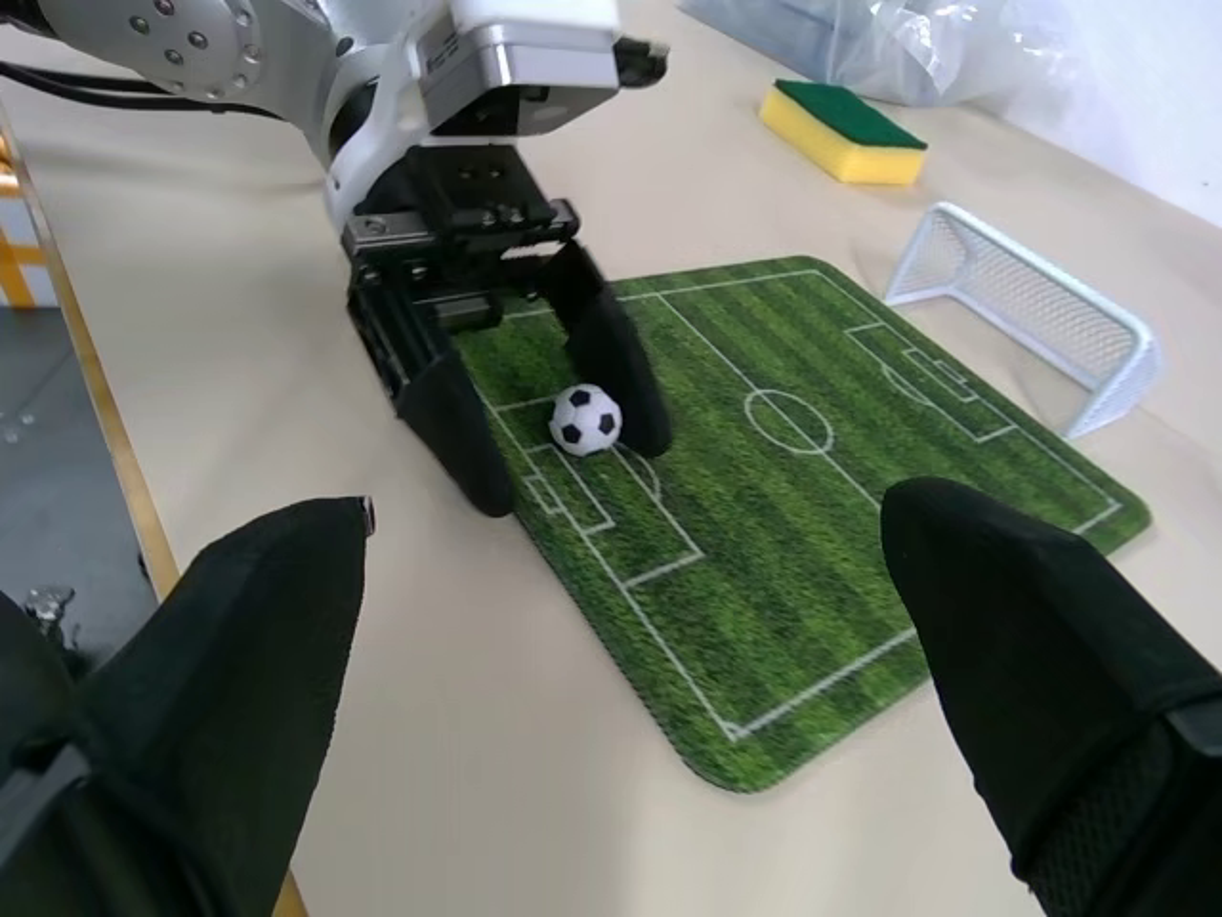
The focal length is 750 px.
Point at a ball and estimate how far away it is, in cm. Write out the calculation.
Pixel: (587, 421)
Edges: (550, 420), (621, 420)
Size in pixels = 621 - 550 = 71 px
True size ≈ 2.2 cm
Depth = focal length * true size / size in pixels = 750 * 2.2 / 71 = 23.2 cm
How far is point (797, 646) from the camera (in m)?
0.21
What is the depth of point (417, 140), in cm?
22.0
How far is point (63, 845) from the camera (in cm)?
5.0
